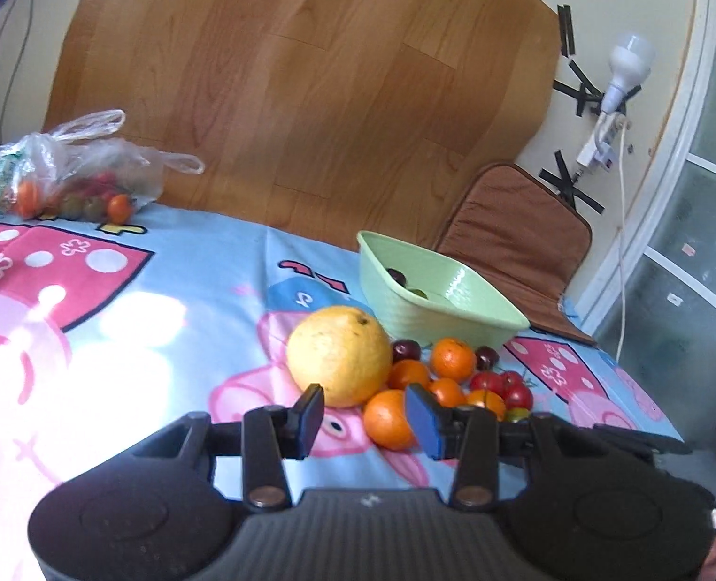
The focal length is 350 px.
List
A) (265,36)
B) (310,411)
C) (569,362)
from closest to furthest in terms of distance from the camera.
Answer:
1. (310,411)
2. (265,36)
3. (569,362)

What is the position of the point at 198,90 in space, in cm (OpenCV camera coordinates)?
(-22.0, -27.8, 39.0)

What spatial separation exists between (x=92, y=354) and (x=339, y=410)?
6.38 inches

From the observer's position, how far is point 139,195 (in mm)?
337

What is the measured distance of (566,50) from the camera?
0.445 m

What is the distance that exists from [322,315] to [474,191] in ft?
1.431

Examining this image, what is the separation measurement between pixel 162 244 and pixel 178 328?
0.134 m

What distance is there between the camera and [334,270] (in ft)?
1.361

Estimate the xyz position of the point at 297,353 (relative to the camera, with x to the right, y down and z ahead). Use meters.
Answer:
(-0.036, 0.037, 0.204)

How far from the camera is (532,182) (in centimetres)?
55.5

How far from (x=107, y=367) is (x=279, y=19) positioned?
17.80 inches

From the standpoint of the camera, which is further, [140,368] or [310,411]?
[140,368]

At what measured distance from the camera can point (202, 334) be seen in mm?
224

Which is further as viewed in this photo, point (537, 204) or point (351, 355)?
point (537, 204)

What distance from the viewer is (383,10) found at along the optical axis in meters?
0.368

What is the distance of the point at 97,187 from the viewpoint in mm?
291

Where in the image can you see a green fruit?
(418, 293)

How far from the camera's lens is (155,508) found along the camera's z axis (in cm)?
4.7
